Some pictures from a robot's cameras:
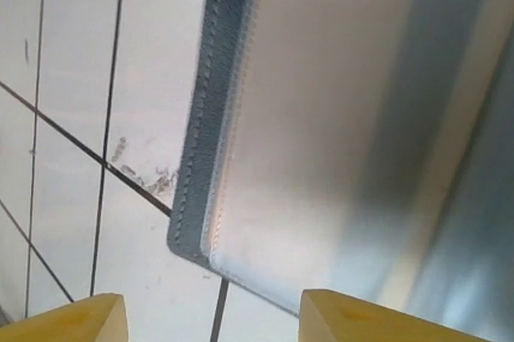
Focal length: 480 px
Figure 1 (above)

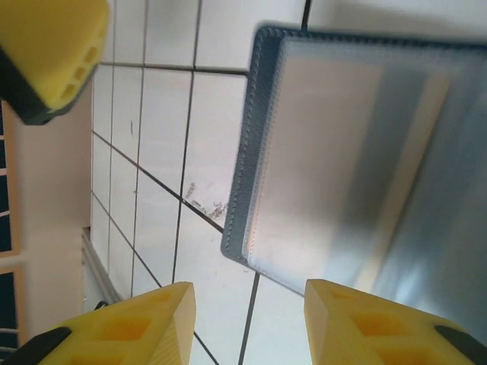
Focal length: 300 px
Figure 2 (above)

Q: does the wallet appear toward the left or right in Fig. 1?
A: Right
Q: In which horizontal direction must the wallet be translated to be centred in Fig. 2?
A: Left
